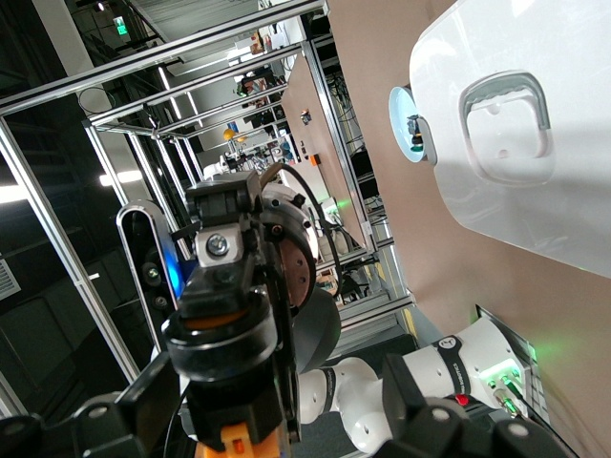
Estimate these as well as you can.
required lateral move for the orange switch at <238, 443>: left
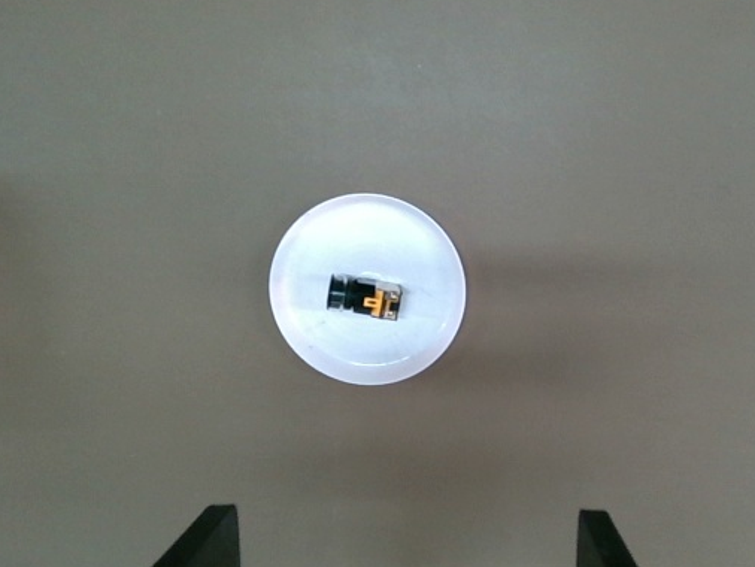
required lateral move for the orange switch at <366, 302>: left
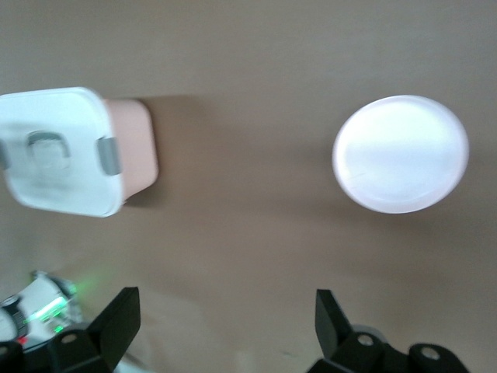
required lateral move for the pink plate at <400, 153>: right
